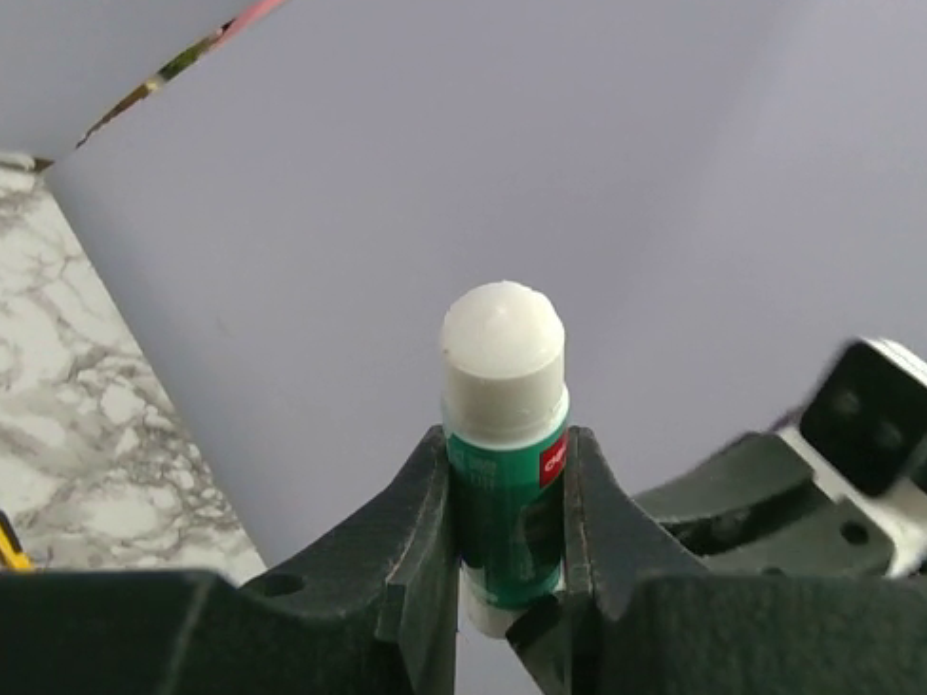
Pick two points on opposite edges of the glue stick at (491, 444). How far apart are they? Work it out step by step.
Actual size ≈ 1.8 cm
Opposite edges: (447, 446), (565, 443)
Apparent size = √((565 - 447)² + (446 - 443)²) = 118 px
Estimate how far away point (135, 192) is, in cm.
83.5
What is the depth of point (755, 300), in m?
0.747
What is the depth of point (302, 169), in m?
0.805
